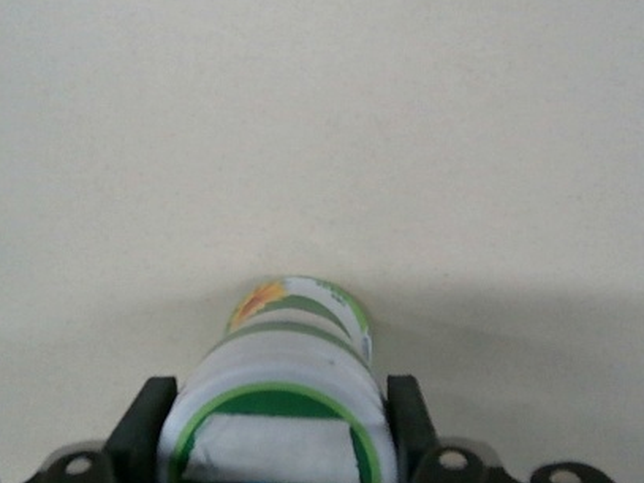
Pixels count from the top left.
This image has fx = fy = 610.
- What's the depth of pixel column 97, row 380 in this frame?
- That's 22.5 cm.
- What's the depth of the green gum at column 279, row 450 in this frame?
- That's 13.2 cm.
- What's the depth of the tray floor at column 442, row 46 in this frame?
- That's 20.4 cm.
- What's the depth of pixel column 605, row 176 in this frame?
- That's 20.6 cm.
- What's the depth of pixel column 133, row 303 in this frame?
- That's 22.1 cm.
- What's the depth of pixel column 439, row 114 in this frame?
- That's 20.7 cm.
